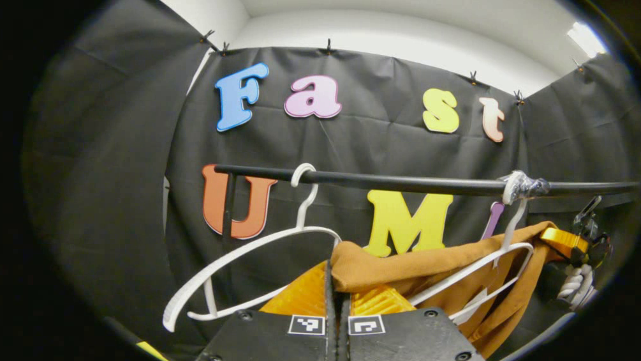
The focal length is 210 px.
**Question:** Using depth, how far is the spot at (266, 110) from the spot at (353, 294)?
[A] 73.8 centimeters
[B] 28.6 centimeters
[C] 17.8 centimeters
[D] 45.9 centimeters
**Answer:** A

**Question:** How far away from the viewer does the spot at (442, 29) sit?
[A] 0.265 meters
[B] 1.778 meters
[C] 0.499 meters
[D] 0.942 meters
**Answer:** D

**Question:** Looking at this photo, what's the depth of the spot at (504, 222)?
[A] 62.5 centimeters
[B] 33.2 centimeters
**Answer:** A

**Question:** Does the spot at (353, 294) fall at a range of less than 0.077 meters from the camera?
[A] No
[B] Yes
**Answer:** A

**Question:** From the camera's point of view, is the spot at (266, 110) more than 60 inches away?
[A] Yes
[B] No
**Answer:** B

